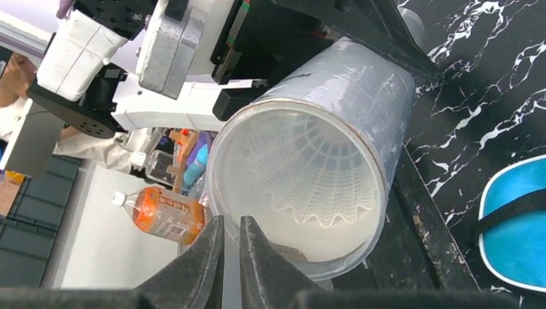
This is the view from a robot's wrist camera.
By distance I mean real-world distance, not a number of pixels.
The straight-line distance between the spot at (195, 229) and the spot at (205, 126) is 14.7 in.
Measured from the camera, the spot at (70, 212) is 92.3 in away.
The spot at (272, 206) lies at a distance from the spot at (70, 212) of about 101.0 in.
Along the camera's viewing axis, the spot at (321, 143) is 6.3 in out.
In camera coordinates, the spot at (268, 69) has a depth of 11.0 in.
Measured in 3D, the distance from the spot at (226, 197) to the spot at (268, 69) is 5.9 in.
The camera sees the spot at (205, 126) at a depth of 19.8 in.
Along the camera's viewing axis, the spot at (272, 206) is 6.3 in out.
